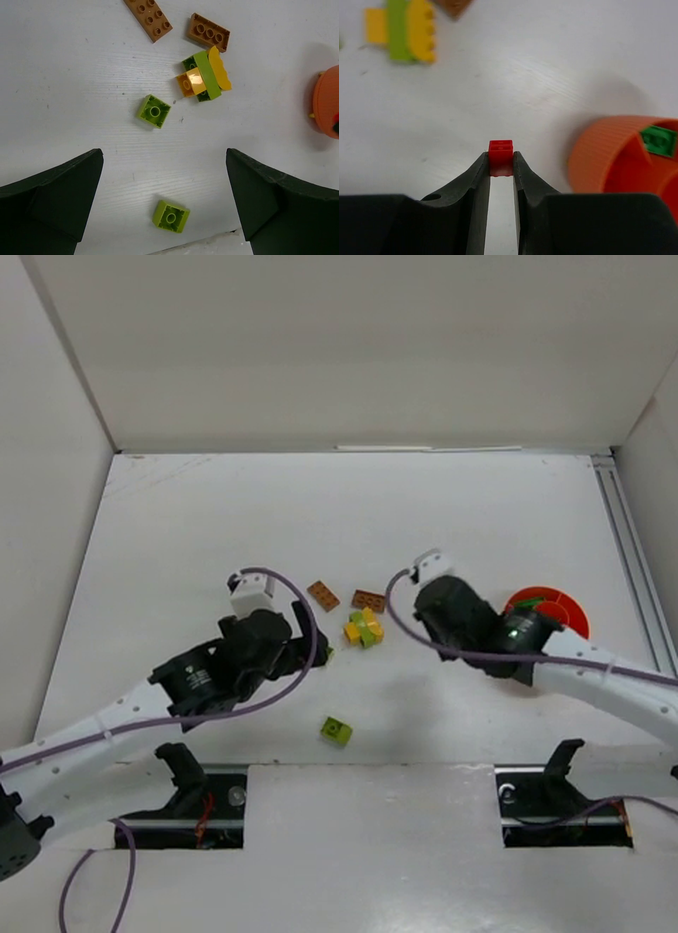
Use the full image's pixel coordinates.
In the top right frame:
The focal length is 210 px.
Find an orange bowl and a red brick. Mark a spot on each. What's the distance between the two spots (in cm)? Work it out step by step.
Orange bowl: at (598, 154), depth ≈ 22.0 cm
Red brick: at (500, 151), depth ≈ 14.3 cm
Difference in the image plane ≈ 10.1 cm
Depth difference = 22.0 − 14.3 = 7.7 cm
Distance = √(difference in the image plane² + depth difference²) = √(10.1² + 7.7²) = 12.7 cm
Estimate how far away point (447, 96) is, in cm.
25.3
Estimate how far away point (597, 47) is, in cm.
28.3
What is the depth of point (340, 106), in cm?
23.1
